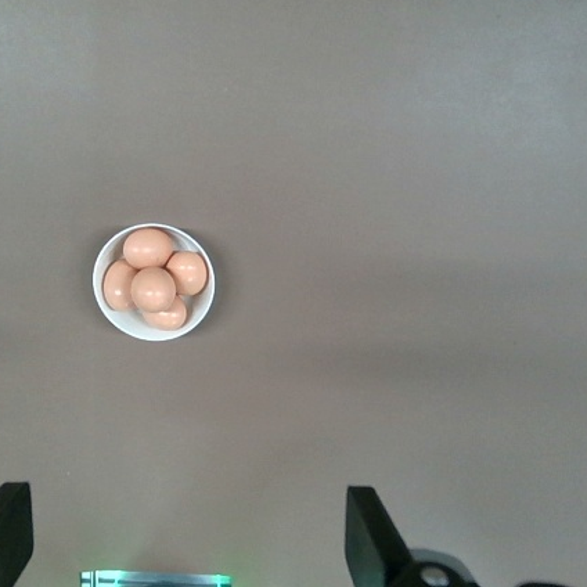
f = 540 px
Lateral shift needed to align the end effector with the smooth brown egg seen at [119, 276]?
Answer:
left 9.4 cm
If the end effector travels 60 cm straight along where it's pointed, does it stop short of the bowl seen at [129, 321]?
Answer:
no
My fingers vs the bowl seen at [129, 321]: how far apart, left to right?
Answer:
left 8.7 cm
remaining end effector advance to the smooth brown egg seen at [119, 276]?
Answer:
approx. 37.7 cm
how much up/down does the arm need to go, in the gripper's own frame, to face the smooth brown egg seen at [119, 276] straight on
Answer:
up 4.3 cm
